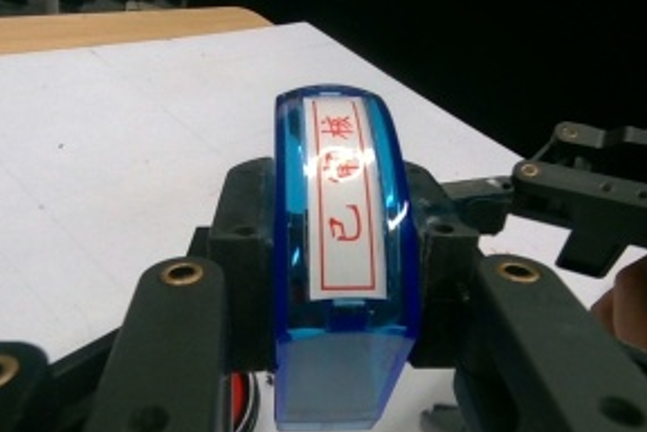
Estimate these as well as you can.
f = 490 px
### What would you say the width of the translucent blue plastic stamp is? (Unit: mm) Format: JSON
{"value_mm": 25}

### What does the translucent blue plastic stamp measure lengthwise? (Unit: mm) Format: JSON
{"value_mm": 77}

